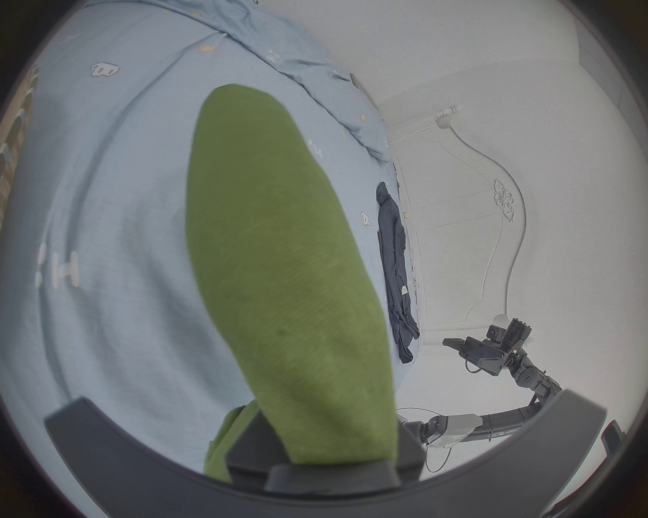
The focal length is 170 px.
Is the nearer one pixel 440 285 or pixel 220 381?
pixel 220 381

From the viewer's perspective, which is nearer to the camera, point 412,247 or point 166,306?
point 166,306

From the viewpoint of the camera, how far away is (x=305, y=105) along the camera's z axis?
349 mm

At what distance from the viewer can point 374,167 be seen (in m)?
0.656

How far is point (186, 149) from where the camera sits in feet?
0.467

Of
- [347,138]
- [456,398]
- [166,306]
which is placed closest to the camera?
[166,306]

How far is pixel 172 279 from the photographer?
0.414 feet

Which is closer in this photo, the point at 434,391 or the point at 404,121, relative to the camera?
the point at 434,391

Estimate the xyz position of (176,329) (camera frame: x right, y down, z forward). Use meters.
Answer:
(-0.130, 0.062, 0.120)

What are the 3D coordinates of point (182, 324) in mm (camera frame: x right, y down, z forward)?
(-127, 59, 125)

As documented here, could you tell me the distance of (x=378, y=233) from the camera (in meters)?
0.535

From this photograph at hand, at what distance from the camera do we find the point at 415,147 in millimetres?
923

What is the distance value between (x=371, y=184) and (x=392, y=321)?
0.462 meters

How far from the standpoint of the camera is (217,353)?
0.471ft

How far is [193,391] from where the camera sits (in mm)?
114

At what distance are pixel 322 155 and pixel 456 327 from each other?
36.94 inches

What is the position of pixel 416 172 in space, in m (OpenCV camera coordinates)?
(0.560, -0.525, 0.916)

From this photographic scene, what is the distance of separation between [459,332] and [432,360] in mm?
199

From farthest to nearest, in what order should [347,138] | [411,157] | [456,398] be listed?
[411,157] > [456,398] > [347,138]

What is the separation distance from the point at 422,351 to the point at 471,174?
3.215ft

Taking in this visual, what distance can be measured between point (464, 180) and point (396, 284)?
73.2cm

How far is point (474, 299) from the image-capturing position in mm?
666

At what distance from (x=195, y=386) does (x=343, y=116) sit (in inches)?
27.90
